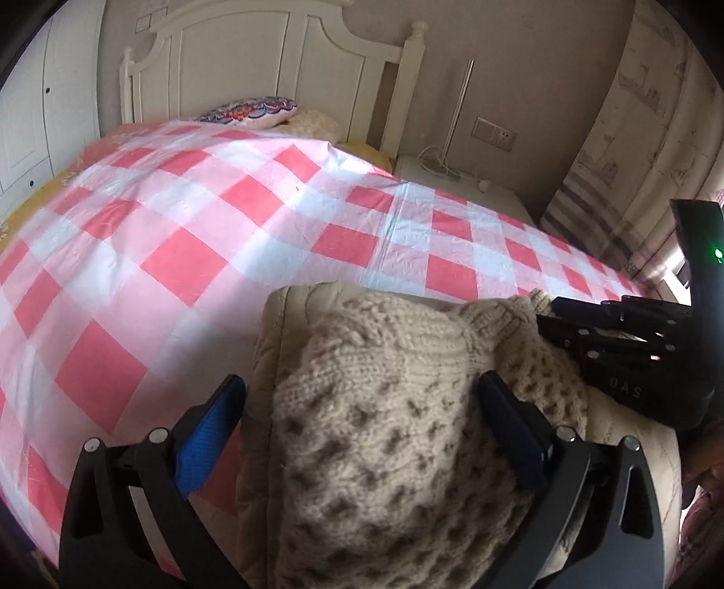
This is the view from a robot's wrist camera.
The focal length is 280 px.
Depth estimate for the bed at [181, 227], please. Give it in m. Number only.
0.203
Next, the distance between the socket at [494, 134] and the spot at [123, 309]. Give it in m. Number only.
1.203
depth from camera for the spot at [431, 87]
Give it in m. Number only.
0.797
